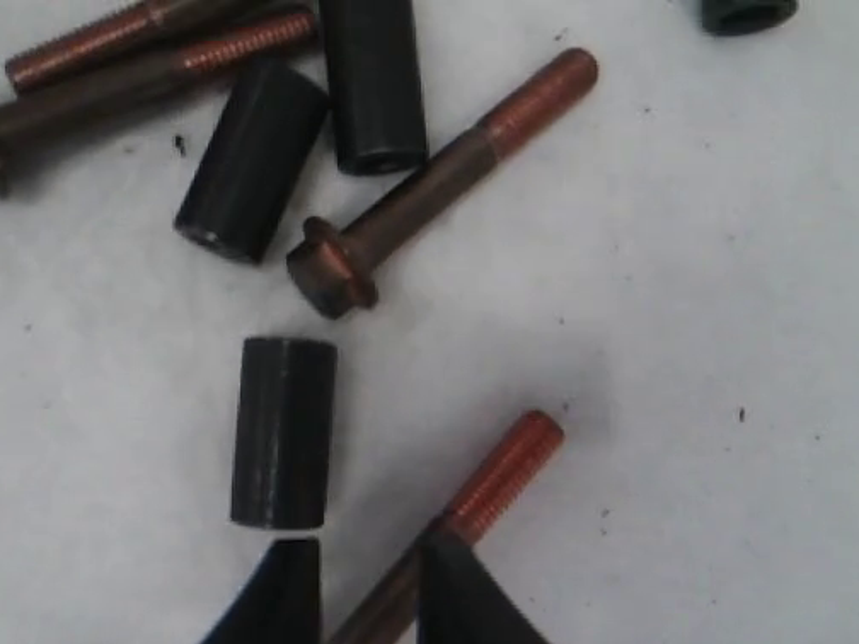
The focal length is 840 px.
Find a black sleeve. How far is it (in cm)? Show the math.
Location: (280, 431)
Edges: (235, 431), (330, 439)
Apparent span = √((330 - 235)² + (439 - 431)²) = 95 px
Physical span ≈ 1.7 cm
Distance = focal length · physical span / apparent span = 840 · 1.7 / 95 = 15.0 cm
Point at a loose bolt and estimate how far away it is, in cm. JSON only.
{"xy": [490, 486], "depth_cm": 16.3}
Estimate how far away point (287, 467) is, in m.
0.149
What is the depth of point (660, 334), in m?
0.177
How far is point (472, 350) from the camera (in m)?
0.170
